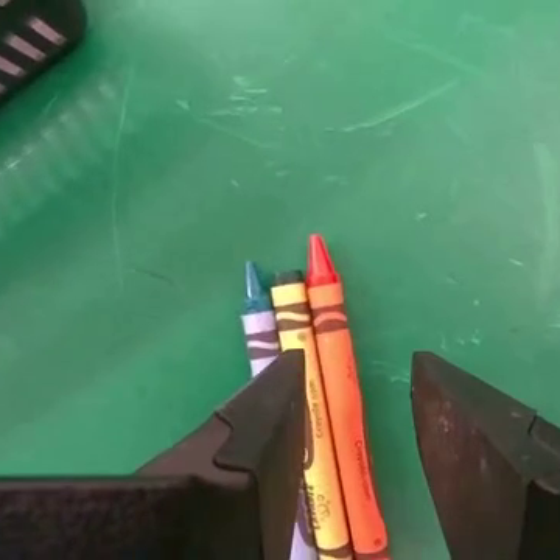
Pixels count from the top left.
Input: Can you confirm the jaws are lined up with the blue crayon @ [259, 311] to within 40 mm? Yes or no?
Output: yes
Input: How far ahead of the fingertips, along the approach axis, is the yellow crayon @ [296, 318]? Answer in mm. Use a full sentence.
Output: Along the tool axis, the yellow crayon @ [296, 318] sits beyond the tool tip by 17 mm.
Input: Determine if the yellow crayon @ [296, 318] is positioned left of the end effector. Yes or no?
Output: yes
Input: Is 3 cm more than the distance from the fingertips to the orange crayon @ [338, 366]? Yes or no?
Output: yes
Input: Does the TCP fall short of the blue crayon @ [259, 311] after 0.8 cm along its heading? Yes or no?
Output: yes
